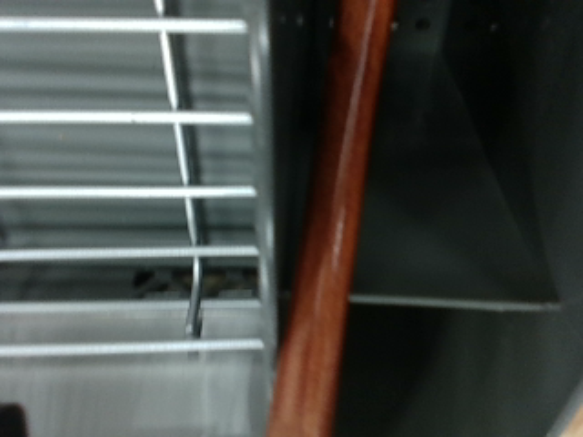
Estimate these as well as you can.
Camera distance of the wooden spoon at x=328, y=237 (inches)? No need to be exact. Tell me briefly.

Measured from the camera, the wooden spoon at x=328, y=237 is 3 inches away.

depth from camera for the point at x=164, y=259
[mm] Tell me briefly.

Relative to the camera, the point at x=164, y=259 sits at a depth of 238 millimeters.

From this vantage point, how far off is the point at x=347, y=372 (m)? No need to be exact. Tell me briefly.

The distance between the lens and the point at x=347, y=372 is 0.19 meters.

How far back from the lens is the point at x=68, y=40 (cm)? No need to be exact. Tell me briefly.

The point at x=68, y=40 has a depth from the camera of 18 centimeters.

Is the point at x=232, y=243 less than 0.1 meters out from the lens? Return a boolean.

false

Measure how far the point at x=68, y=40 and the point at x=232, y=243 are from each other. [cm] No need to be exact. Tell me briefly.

The distance from the point at x=68, y=40 to the point at x=232, y=243 is 10 centimeters.

